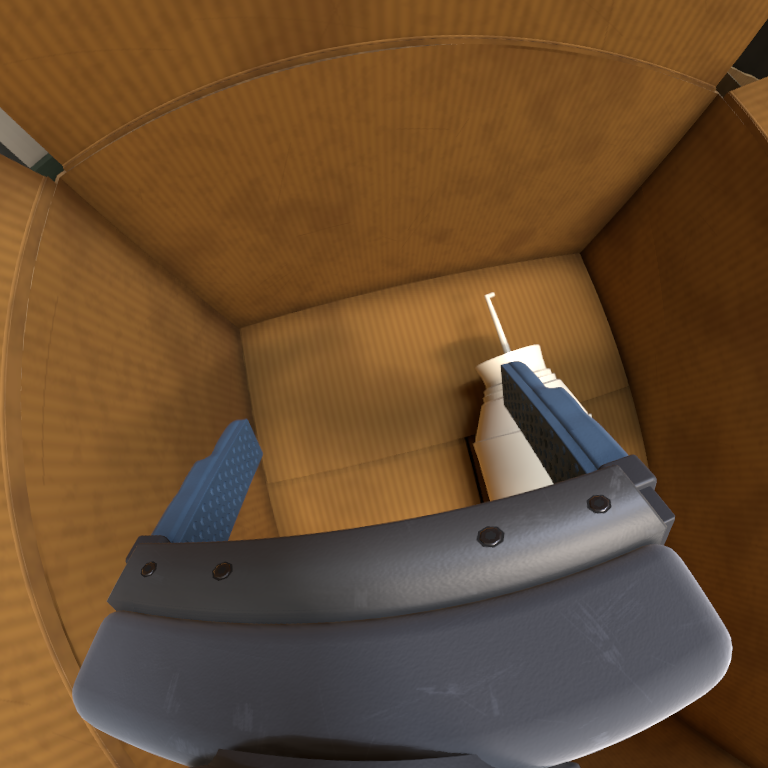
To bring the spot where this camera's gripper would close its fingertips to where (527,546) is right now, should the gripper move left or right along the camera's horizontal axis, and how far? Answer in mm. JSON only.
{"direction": "right", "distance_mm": 27}

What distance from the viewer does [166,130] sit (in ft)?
0.51

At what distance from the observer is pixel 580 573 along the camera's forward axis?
0.04 metres

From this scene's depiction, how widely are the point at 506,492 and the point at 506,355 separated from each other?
5.28 inches

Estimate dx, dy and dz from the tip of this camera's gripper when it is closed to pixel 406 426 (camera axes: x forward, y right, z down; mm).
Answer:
(284, 31, 40)

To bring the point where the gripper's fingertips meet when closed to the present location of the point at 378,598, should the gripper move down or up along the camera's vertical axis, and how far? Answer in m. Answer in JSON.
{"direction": "down", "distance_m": 0.021}

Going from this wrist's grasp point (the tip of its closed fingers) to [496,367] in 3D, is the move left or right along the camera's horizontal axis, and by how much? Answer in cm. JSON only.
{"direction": "right", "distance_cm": 11.6}

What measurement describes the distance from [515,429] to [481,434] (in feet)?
0.15

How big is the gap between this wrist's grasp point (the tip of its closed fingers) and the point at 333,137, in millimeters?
195

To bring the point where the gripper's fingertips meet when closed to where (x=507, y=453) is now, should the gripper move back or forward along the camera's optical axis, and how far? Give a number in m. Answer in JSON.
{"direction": "forward", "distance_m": 0.167}

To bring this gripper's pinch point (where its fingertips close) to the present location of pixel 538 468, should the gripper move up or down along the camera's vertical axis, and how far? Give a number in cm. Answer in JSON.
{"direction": "down", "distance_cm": 6.5}

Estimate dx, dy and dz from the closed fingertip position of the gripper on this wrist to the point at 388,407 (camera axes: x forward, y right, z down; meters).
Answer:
(0.289, 0.010, 0.017)

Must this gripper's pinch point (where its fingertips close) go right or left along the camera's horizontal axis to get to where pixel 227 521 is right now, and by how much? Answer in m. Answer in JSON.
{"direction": "left", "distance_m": 0.052}

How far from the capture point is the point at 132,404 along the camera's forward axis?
21.5 cm

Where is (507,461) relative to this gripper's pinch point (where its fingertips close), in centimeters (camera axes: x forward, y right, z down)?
(16.8, 12.0, 6.1)

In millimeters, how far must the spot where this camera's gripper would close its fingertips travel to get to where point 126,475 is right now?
176

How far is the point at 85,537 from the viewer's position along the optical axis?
5.41 inches

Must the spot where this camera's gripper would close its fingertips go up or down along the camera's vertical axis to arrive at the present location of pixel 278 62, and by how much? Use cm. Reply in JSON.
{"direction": "up", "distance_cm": 19.5}

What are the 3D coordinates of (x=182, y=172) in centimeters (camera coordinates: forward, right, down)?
(19.5, -14.2, -14.9)

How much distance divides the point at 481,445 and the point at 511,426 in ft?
0.14
